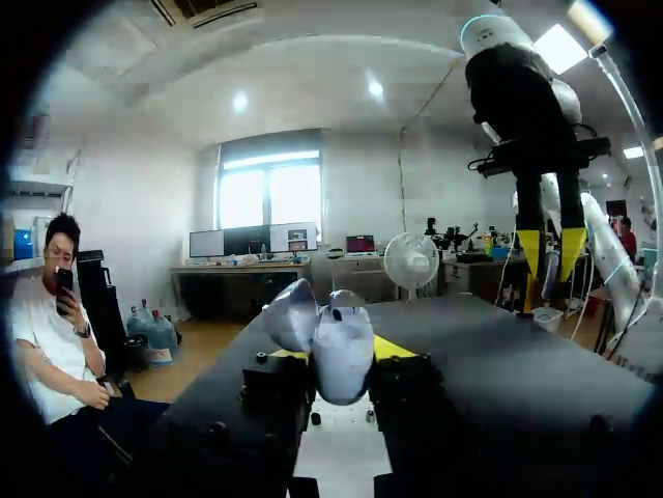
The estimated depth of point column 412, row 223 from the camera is 2.767 m.
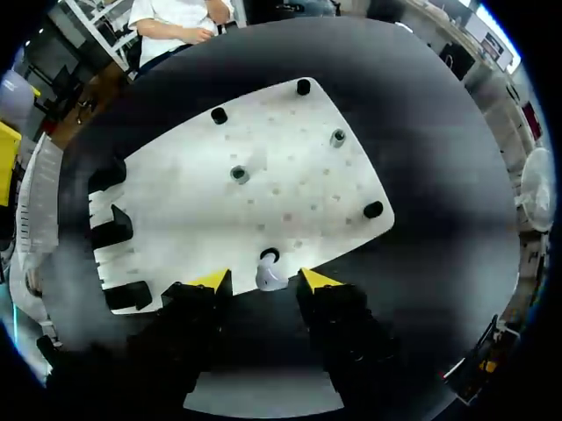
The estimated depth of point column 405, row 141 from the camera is 0.139 m.
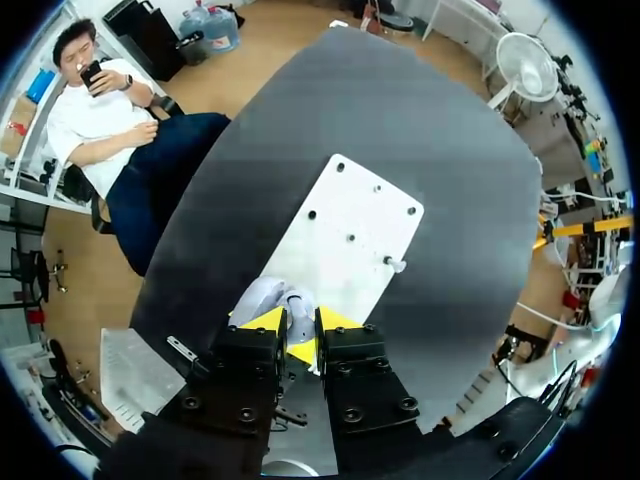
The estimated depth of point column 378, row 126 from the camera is 0.303 m.
